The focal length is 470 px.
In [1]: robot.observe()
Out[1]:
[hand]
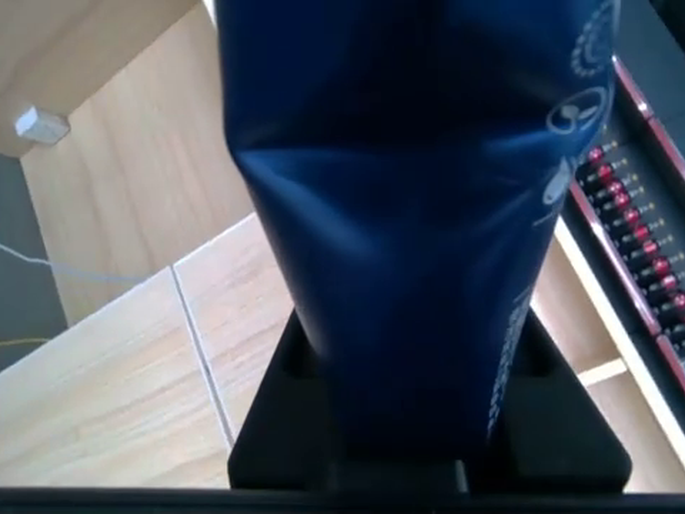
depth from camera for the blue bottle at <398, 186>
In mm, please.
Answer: 50
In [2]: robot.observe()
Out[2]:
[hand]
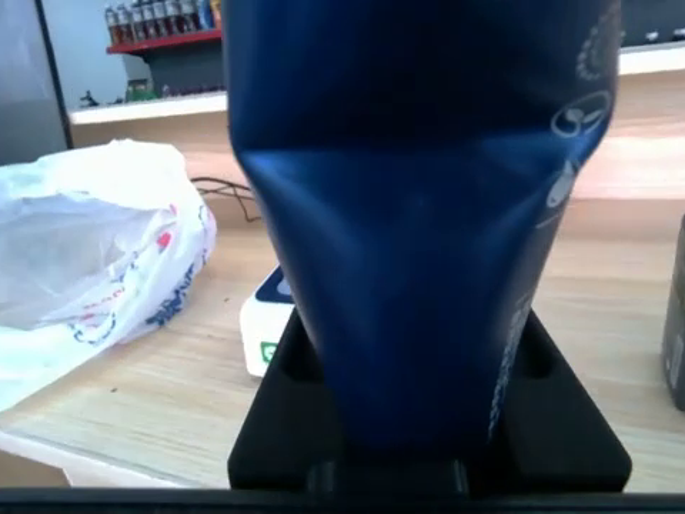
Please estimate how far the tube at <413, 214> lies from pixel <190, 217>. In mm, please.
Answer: 466
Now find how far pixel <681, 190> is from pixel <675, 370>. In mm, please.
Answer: 343
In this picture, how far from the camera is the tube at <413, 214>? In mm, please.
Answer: 51
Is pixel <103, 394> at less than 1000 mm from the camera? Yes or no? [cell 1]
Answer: Yes.
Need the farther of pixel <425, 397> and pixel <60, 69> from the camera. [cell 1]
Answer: pixel <60, 69>
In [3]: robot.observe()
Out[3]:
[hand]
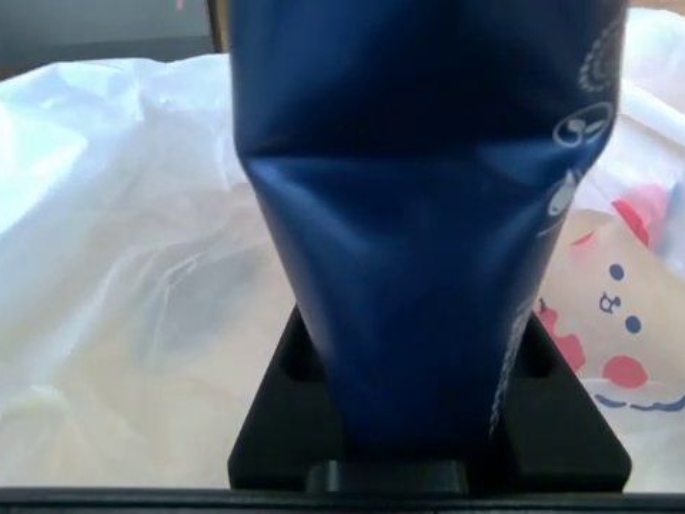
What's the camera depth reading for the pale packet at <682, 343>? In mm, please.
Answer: 189
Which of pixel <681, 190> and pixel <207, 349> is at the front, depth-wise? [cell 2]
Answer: pixel <207, 349>
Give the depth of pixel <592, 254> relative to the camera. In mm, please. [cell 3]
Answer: 210
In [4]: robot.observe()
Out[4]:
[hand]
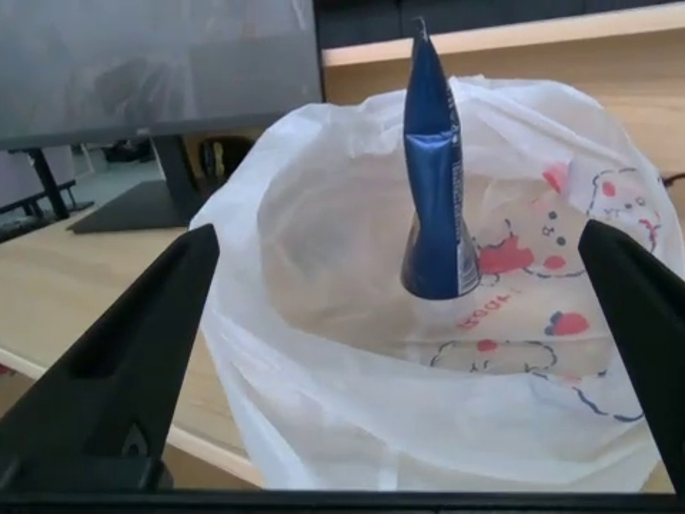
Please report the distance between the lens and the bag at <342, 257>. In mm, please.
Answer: 365
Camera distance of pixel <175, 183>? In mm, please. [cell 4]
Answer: 688
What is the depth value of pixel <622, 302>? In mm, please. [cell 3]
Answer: 206
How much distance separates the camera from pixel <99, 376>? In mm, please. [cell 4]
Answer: 80
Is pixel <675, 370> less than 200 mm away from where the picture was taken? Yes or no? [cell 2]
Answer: No.
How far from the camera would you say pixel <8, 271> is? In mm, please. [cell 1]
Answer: 1109
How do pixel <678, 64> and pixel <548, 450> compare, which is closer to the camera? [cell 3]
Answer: pixel <548, 450>
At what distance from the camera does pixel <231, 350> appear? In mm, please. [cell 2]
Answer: 389
